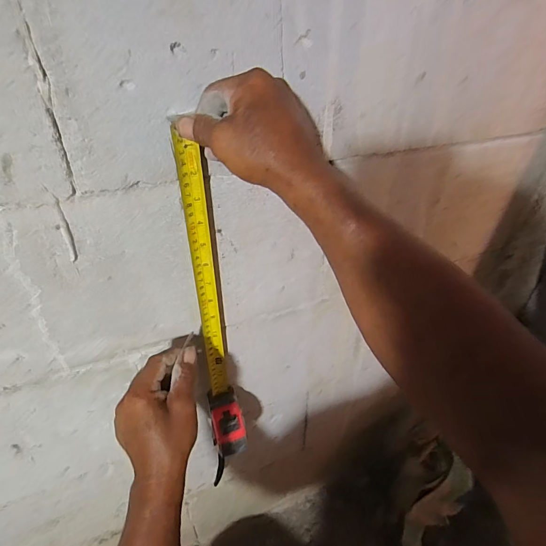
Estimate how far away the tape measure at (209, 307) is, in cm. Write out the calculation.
Edge pixels: (173, 125), (216, 486)
Physical size ≈ 41.7 cm
Size in pixels = √((216 - 173)² + (486 - 125)²) = 364 px
Focal length ≈ 350 px
Depth = focal length × physical size / size in pixels = 350 × 41.7 / 364 = 40.1 cm
